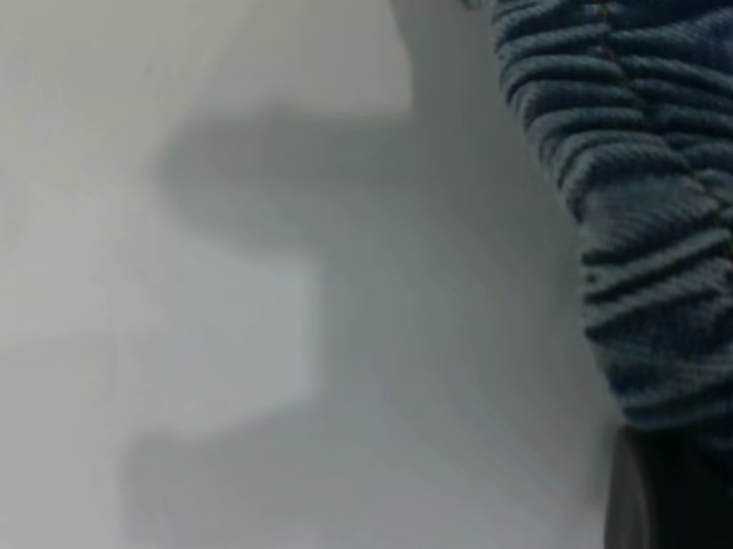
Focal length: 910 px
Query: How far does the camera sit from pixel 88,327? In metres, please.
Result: 0.212 m
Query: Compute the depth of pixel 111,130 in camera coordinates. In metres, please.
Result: 0.212 m
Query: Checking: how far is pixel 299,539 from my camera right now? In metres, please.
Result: 0.212 m
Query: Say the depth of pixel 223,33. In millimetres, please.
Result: 213 mm
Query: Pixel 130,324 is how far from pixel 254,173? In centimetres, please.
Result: 4.5 cm
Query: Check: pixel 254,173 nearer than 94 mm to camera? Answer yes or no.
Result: no
